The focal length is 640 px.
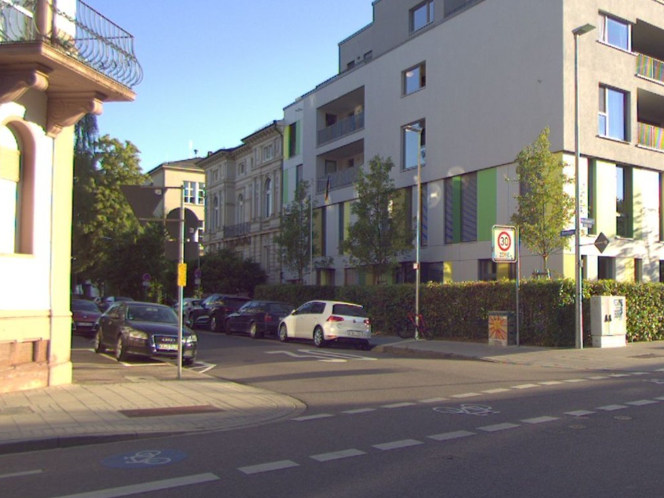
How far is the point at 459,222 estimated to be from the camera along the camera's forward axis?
28.8m

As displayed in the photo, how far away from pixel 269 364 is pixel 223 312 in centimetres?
1428

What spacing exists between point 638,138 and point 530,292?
1250 centimetres

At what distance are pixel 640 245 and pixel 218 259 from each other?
27.7 meters

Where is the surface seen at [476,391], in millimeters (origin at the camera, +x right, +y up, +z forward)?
(2170, -2047, 9387)

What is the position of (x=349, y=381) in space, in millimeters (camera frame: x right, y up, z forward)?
(317, -2172, 10918)

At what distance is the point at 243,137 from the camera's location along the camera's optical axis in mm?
50237

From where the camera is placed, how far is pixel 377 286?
82.4 feet

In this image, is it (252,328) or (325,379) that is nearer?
(325,379)

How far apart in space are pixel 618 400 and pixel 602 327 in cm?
1022

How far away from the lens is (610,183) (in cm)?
2529

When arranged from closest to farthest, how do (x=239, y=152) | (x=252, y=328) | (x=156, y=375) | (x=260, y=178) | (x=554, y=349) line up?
(x=156, y=375), (x=554, y=349), (x=252, y=328), (x=260, y=178), (x=239, y=152)

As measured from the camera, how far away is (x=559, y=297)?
57.5 feet

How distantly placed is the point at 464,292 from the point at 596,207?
8.00 meters

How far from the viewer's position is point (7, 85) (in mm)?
9984

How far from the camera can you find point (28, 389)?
10156 mm

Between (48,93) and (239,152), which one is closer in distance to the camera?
(48,93)

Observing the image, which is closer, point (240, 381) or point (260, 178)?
point (240, 381)

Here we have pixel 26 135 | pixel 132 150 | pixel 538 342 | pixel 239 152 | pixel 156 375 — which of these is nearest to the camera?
pixel 26 135

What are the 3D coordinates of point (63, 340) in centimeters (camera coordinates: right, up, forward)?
(-451, -151, 1151)

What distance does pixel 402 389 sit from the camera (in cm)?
1004

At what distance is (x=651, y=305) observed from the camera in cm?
1947

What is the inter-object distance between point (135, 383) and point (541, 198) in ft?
46.1
